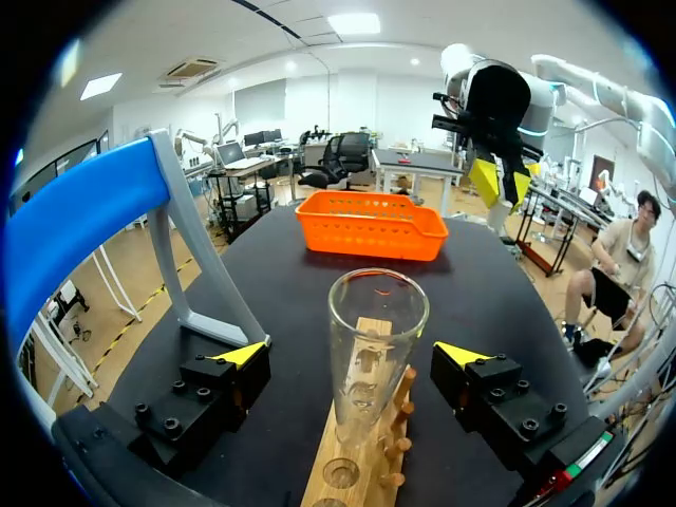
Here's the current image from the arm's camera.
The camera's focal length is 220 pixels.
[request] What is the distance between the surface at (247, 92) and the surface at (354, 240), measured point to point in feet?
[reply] 20.9 ft
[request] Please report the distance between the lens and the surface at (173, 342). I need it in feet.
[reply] 0.8 ft
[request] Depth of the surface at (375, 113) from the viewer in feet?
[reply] 13.5 ft
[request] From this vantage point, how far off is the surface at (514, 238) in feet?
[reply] 7.5 ft
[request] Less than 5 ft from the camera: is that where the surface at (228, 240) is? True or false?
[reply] false
